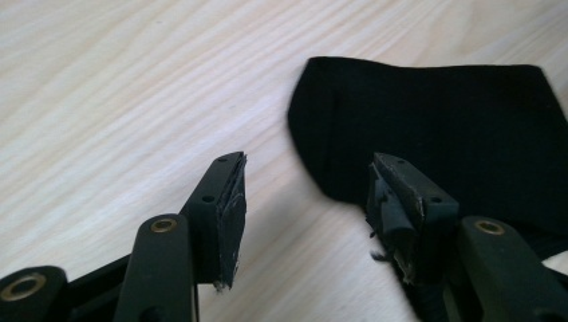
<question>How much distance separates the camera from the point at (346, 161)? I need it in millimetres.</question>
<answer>Approx. 145 millimetres.</answer>
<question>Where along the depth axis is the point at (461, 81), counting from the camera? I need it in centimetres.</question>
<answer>Approx. 16.5 centimetres.</answer>
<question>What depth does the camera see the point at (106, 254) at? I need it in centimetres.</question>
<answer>Approx. 12.3 centimetres.</answer>
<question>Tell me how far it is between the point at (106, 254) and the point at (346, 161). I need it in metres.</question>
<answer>Approx. 0.116 metres.</answer>
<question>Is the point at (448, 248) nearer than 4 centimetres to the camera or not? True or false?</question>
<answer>False.</answer>
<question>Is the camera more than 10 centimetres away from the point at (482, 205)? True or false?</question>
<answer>True.</answer>
